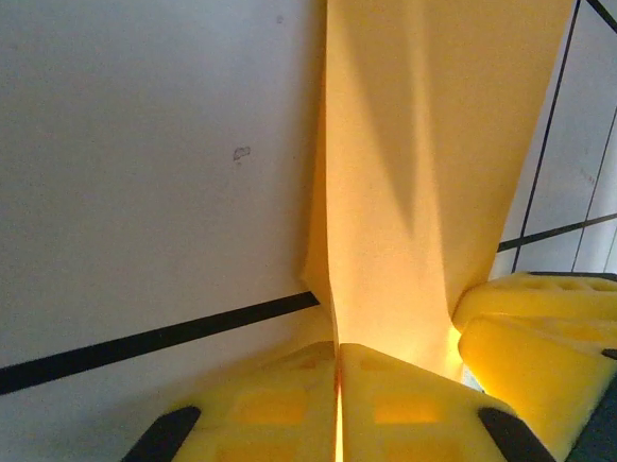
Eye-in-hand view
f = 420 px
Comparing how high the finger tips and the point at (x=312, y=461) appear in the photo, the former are higher.
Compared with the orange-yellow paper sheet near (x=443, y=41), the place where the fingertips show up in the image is lower.
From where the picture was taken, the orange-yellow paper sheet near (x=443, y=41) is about 0.101 m away.
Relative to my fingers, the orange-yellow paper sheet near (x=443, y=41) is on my right.
